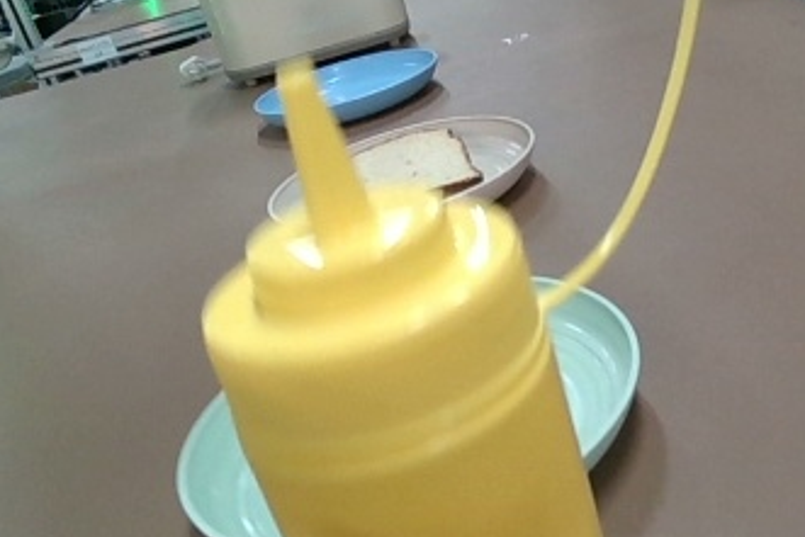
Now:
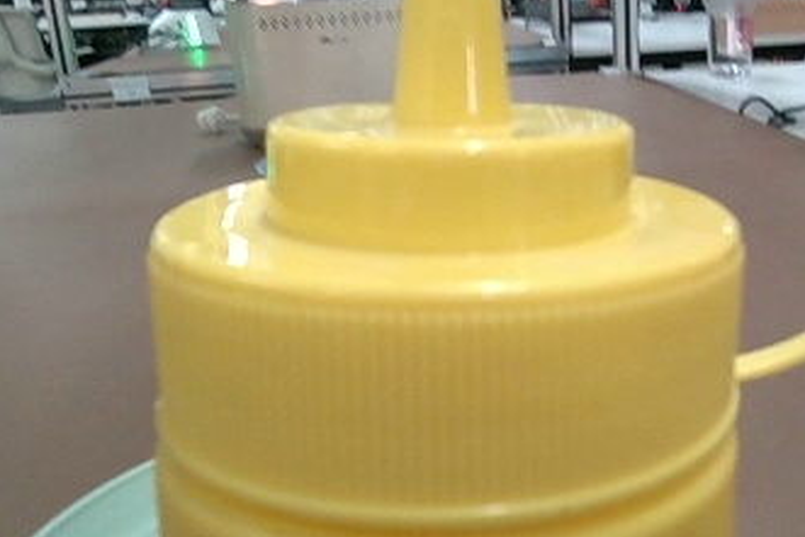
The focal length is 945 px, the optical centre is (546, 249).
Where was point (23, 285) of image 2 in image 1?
[85, 252]
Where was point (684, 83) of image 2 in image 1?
out of view
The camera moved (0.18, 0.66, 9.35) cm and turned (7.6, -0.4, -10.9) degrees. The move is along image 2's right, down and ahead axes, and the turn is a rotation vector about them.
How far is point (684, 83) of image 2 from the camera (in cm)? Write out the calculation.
Same point in image 1: out of view, so can't triangulate
Estimated depth ≈ 154.9 cm
